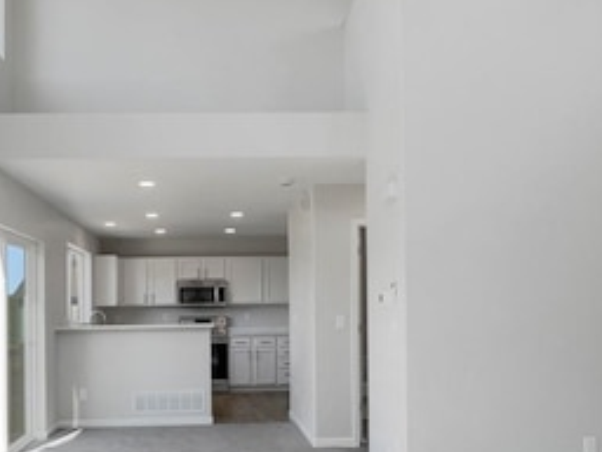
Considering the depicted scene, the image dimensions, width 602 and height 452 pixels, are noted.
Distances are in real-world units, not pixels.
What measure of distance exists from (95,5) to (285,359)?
574 centimetres

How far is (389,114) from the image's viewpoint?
4.07 m

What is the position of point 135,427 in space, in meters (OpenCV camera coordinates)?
(-1.66, 2.01, 5.97)

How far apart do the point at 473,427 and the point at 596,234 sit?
1.30 m

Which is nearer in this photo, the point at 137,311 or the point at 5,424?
the point at 5,424

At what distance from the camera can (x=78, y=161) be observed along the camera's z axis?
13.9ft

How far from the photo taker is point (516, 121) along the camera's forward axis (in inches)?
154

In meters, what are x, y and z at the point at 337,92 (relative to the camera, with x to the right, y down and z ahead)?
(0.26, -1.06, 5.50)

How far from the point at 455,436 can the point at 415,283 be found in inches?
35.5

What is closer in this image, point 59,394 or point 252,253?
point 59,394

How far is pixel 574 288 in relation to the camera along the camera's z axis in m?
3.83

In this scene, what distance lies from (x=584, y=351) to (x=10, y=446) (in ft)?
13.7

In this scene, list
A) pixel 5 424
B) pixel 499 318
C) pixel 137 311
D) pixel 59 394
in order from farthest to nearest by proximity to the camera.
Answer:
pixel 137 311
pixel 59 394
pixel 5 424
pixel 499 318

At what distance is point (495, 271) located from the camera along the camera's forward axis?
3787 mm

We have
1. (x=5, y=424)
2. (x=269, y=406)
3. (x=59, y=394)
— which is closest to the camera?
(x=5, y=424)

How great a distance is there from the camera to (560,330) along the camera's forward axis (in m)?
3.80

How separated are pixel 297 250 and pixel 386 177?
2.38 meters

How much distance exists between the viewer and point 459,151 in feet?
12.6

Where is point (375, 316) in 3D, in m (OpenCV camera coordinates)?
(0.48, 0.63, 4.36)

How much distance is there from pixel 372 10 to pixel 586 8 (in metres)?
1.27

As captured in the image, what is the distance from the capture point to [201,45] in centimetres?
537

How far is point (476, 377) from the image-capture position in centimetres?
370

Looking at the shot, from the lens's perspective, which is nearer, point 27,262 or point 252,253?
point 27,262
